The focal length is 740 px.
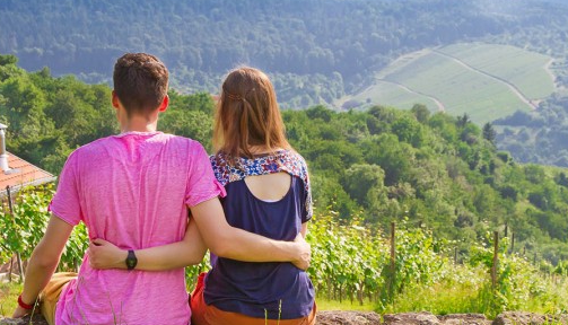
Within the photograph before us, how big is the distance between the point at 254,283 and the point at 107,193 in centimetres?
65

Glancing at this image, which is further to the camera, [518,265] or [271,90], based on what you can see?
[518,265]

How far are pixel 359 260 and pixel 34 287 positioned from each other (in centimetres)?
817

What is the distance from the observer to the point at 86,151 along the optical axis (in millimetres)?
2730

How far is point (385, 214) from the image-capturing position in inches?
2415

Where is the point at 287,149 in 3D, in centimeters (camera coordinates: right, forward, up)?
(1, 298, 5)

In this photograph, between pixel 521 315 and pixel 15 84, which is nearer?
pixel 521 315

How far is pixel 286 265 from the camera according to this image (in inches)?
114

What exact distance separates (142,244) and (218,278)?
0.33 m

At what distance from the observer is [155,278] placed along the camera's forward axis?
280cm

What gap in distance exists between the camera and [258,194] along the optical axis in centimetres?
289

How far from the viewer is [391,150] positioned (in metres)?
74.0

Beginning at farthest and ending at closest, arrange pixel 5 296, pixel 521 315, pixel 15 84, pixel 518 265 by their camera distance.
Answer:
pixel 15 84 > pixel 518 265 > pixel 5 296 > pixel 521 315

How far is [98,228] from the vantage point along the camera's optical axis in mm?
2773

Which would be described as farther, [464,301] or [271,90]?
[464,301]

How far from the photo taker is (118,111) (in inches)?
111

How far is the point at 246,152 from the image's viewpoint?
9.56 ft

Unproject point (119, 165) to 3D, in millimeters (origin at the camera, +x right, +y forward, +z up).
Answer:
(-591, 2711, -11)

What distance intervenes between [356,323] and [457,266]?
12.0 metres

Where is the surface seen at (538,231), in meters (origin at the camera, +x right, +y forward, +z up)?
(24.17, 69.29, -6.59)

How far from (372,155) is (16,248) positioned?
64564 millimetres

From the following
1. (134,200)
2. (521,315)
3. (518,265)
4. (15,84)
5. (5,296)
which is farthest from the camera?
(15,84)

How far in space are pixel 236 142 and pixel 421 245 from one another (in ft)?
29.7
